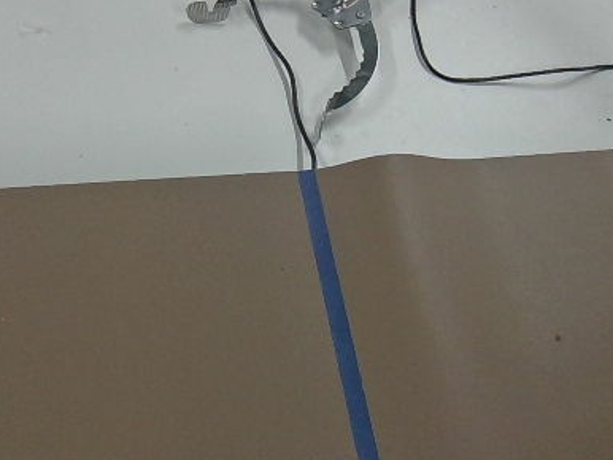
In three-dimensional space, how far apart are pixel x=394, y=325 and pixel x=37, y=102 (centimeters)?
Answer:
It comes to 31.0 cm.
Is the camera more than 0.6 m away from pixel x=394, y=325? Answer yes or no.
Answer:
no
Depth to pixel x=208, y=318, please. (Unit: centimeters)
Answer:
Approximately 36.9 cm.
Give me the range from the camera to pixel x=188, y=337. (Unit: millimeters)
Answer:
Close to 363 mm.
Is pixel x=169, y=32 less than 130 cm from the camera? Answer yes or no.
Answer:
yes
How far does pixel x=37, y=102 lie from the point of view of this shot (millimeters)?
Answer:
It's about 526 mm away.
